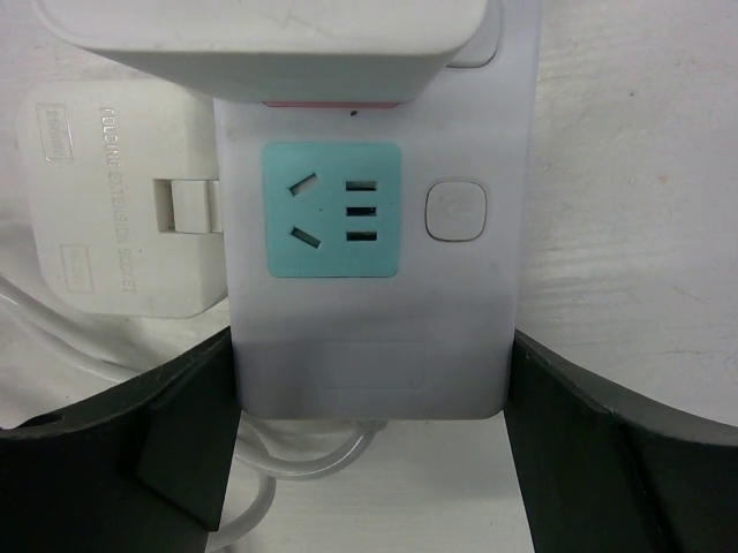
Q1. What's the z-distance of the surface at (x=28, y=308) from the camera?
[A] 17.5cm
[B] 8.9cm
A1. A

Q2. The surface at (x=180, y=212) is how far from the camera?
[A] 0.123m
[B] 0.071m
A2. A

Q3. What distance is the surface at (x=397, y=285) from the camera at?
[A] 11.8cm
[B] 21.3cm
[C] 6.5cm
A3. A

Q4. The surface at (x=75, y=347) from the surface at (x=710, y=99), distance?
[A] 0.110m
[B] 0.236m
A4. B

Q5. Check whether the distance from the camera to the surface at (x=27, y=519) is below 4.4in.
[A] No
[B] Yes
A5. B

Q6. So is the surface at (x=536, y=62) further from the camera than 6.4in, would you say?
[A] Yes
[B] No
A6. B

